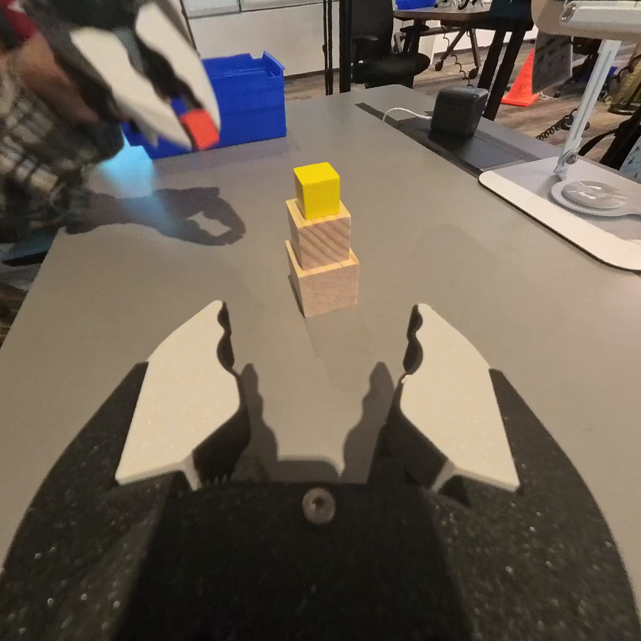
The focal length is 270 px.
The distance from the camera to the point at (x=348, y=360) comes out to 0.22 metres.
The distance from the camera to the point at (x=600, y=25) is 0.24 metres.
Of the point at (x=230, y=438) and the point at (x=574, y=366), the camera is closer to the point at (x=230, y=438).
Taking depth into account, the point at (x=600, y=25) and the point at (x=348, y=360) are 0.37 metres apart.
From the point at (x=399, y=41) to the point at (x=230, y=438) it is 3.84 metres.
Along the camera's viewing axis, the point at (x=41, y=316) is 0.27 metres out.
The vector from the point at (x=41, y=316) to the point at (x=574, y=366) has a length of 0.47 metres.
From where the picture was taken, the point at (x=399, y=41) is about 2.63 metres away.
